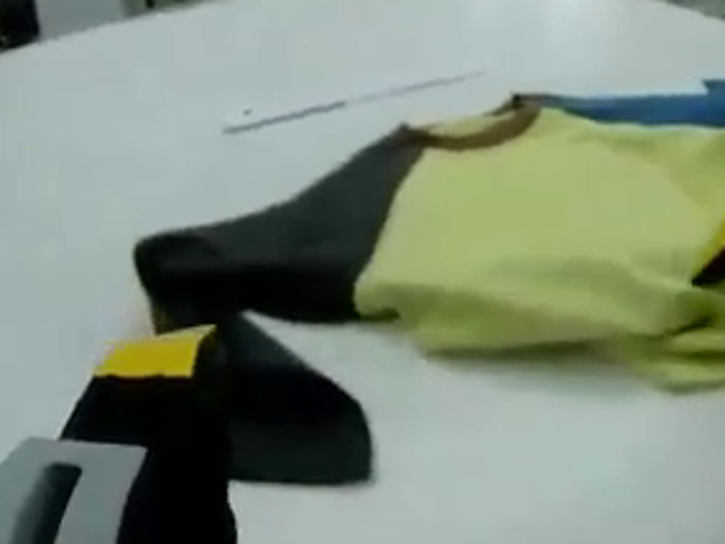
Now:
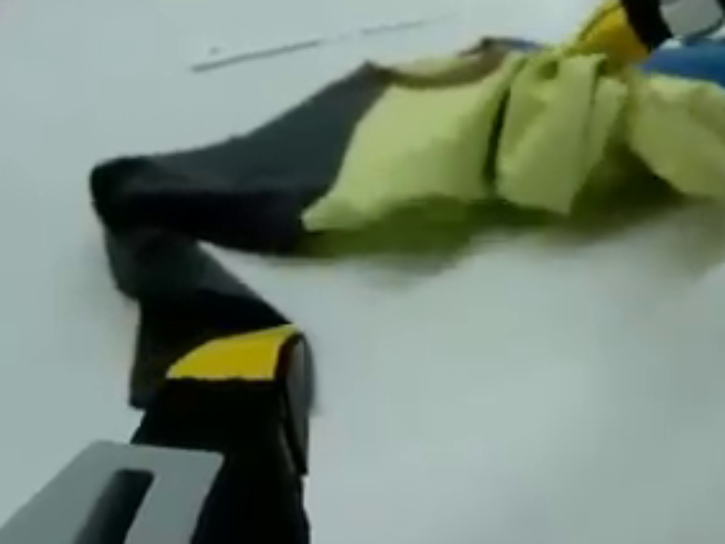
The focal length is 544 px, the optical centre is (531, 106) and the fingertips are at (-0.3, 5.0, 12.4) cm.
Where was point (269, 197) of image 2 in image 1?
[317, 268]
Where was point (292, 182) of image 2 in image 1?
[340, 251]
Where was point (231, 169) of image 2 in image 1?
[277, 240]
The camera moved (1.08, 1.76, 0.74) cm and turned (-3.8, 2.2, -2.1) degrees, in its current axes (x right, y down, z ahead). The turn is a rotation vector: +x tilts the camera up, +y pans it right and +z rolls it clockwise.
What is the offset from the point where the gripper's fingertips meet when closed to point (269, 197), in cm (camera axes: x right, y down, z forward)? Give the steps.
In image 1: (317, 268)
Lens distortion: too large to triangulate
Depth by eye: about 27.5 cm
Right of the camera: about -14.6 cm
Down from the camera: about 5.1 cm
From the fingertips = (right, down, depth) - fingertips = (-14.6, 5.1, 27.5) - (-0.3, 5.0, 12.4) = (-14.3, 0.1, 15.1) cm
Would closing now pinch that exact spot? no
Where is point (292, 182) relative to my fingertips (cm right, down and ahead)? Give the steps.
In image 1: (340, 251)
Lens distortion: too large to triangulate
Depth by eye: about 29.8 cm
Right of the camera: about -14.2 cm
Down from the camera: about 4.5 cm
From the fingertips = (right, down, depth) - fingertips = (-14.2, 4.5, 29.8) - (-0.3, 5.0, 12.4) = (-13.9, -0.5, 17.4) cm
Would closing now pinch that exact spot? no
